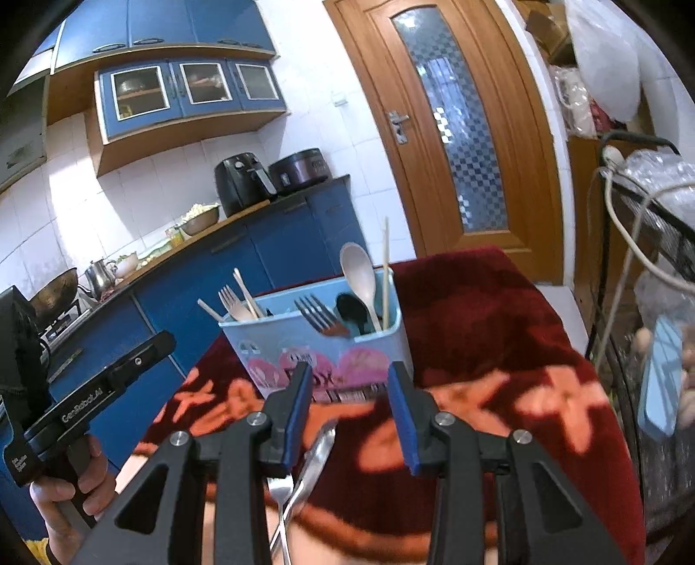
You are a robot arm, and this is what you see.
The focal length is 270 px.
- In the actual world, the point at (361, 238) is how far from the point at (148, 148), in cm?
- roughly 128.9 cm
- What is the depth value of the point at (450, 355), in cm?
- roughly 28.0 cm
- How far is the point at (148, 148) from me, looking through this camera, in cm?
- roughly 80.7 cm
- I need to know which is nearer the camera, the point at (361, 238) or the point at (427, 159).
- the point at (427, 159)
